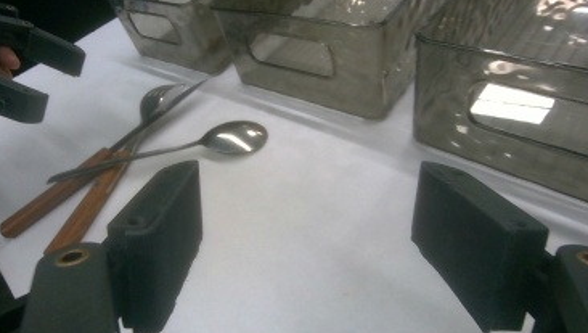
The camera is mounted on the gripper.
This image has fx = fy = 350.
- point (405, 106) distance from viewpoint (m): 0.27
- measured depth of point (391, 90) (m): 0.25
- point (505, 283) camera distance (m): 0.07
